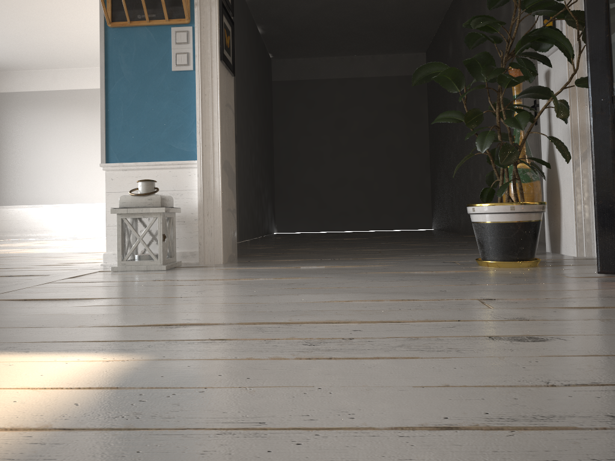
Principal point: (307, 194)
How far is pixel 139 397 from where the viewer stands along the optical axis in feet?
2.50

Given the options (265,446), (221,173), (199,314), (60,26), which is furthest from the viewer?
(60,26)

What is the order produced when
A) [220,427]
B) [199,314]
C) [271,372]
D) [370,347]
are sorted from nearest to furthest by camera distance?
[220,427]
[271,372]
[370,347]
[199,314]

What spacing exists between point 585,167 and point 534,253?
78cm

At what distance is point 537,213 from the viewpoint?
241 cm

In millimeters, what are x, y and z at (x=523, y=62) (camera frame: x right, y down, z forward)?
(1070, -655, 2633)

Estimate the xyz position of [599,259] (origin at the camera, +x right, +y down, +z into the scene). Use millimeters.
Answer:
(1098, 244, 1996)

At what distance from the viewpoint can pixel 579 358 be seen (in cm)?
90

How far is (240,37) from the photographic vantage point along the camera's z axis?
20.5 feet

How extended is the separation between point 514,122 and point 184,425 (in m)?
2.04

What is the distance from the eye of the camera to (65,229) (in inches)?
366

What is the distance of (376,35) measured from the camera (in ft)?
26.5

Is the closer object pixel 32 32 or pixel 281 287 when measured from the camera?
pixel 281 287

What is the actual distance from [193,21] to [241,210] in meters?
3.13

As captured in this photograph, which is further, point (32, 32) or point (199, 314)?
point (32, 32)

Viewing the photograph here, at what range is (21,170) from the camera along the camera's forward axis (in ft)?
30.8

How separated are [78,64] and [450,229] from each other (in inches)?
267

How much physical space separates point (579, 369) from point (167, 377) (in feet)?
2.14

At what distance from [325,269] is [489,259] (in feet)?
2.53

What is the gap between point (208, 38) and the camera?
307cm

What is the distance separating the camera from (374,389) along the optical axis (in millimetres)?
766

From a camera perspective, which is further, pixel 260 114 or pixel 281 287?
pixel 260 114

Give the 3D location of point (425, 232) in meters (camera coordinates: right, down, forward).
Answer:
(1.65, 0.54, 7.44)
